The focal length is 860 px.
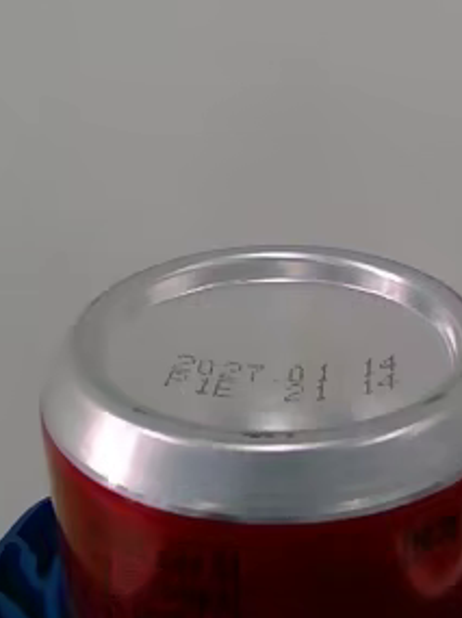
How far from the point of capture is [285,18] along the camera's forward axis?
9.02 inches

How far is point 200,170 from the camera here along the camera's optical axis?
0.824ft

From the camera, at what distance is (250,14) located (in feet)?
0.754

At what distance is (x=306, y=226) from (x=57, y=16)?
95 mm

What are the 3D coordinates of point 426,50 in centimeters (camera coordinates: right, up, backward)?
(5.4, 7.2, -22.8)

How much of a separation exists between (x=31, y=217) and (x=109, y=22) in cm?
6.5

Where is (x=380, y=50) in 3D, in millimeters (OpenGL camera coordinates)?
(42, 72, -230)

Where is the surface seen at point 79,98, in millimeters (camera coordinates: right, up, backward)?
(-44, 62, -247)

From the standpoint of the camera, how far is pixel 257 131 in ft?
0.799

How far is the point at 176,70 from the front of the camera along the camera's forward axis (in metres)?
0.239

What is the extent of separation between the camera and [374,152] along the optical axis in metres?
0.243

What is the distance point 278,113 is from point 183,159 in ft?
0.103

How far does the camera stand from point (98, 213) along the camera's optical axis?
261 millimetres

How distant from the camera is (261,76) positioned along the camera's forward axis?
0.777 ft

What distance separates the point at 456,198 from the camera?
0.246 metres
